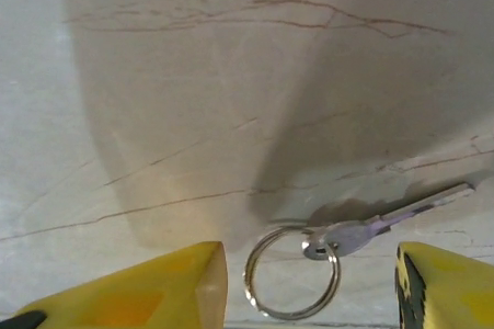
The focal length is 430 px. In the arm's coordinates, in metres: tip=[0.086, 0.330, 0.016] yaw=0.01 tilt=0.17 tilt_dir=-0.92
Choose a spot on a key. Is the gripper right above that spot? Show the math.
Key: pixel (386, 220)
Spot straight below the gripper: (308, 248)
Error right in the picture ≈ 0.018 m
Error up in the picture ≈ 0.005 m
Picture right, in the arm's axes = (cos(yaw), sin(yaw)) = (cos(0.01), sin(0.01)) = (1.000, 0.010)
Picture up, in the arm's axes = (-sin(yaw), cos(yaw)) = (-0.010, 1.000)
Move = error right × picture right + error up × picture up = 0.018 × (1.000, 0.010) + 0.005 × (-0.010, 1.000) = (0.018, 0.005) m
New position = tip + move = (0.086, 0.330) + (0.018, 0.005) = (0.104, 0.335) m
Length of the move = √(0.018² + 0.005²) = 0.019 m
Lined up (within 0.02 m)? 0.019 < 0.02, so yes
